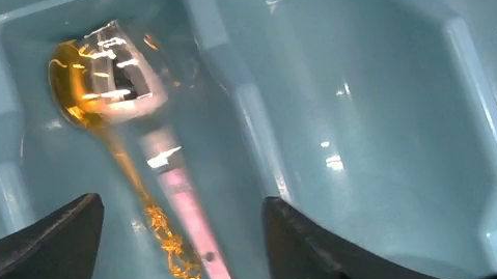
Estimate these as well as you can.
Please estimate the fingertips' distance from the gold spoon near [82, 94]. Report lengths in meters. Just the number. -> 0.120
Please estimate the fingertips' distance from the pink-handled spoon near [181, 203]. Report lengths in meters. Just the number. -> 0.104
